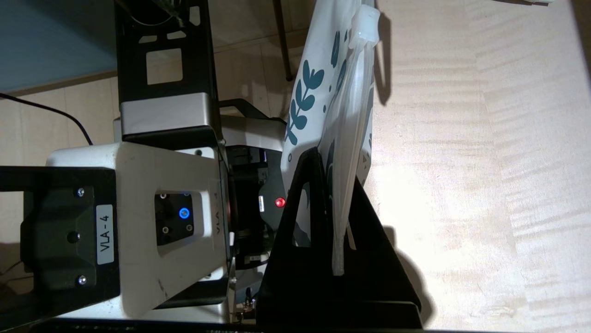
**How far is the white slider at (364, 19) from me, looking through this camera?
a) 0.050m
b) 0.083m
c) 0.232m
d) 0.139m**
b

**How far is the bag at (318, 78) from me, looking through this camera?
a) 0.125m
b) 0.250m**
a

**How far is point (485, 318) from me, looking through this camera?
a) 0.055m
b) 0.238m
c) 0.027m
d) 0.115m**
b

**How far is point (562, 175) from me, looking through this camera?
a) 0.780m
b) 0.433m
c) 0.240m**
c

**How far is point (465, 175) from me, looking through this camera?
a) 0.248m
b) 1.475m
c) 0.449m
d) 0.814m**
a

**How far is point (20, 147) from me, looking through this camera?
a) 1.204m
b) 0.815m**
a

